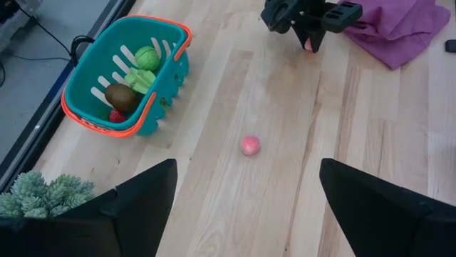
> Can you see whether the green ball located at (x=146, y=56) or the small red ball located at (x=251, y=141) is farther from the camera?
The green ball.
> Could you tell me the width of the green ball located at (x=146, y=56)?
4.3 centimeters.
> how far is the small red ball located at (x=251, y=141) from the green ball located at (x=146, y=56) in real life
27.6 centimeters.
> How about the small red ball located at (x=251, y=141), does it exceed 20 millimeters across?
Yes.
